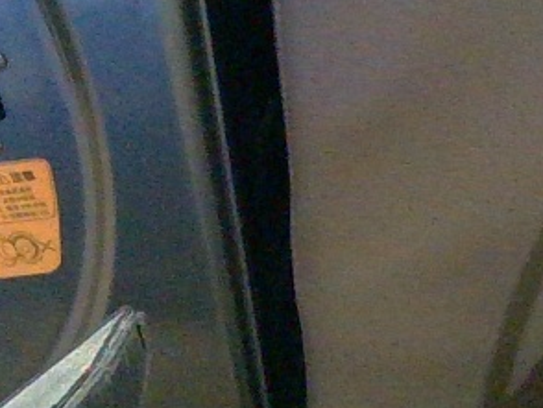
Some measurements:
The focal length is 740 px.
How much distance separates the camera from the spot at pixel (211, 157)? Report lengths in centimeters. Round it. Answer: around 32 centimeters
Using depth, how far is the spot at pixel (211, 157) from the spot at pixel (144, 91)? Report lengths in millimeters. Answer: around 42 millimeters
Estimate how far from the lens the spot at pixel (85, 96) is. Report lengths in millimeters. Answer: around 308 millimeters
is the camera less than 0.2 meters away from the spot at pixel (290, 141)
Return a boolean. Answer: false
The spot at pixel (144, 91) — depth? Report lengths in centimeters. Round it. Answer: around 30 centimeters
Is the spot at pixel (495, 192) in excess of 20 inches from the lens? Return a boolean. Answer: false
